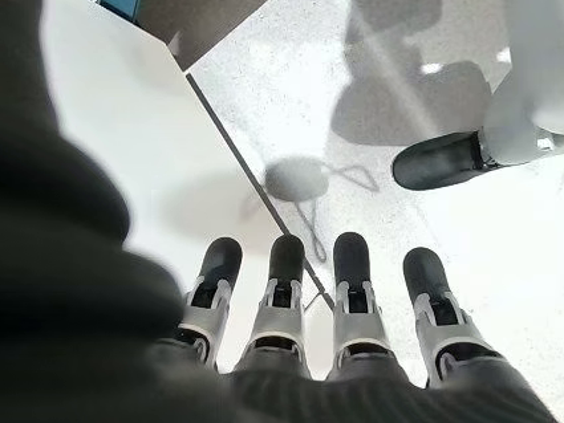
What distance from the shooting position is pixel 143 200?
29.7 cm

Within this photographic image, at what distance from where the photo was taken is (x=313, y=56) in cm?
55.9

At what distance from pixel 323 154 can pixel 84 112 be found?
0.322 meters

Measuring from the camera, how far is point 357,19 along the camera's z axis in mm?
544

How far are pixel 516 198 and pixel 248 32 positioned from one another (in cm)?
41.7

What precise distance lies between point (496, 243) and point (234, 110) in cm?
39.6

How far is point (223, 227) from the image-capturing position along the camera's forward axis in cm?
37.0

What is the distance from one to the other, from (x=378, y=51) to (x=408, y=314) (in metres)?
0.348

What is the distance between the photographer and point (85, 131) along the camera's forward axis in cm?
28.9

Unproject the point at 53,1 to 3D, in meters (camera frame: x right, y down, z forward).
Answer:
(-0.195, -0.178, 0.361)

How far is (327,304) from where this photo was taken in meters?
0.497

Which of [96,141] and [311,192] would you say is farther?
[311,192]

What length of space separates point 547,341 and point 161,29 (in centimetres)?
67.0

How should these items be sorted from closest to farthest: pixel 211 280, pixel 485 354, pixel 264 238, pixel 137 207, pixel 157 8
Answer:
pixel 485 354
pixel 211 280
pixel 137 207
pixel 264 238
pixel 157 8

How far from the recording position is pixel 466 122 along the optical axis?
50.6 centimetres

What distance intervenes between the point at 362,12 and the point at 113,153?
39.6cm

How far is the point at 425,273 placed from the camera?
0.397 ft

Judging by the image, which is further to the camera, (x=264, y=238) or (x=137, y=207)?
(x=264, y=238)

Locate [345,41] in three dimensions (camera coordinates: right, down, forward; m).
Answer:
(0.085, -0.222, 0.548)

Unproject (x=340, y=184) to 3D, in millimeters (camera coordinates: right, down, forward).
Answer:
(80, -36, 545)

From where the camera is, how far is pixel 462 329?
0.313 feet

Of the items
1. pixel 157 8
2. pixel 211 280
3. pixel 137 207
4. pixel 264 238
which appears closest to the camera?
pixel 211 280

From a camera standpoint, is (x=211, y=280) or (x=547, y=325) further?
(x=547, y=325)
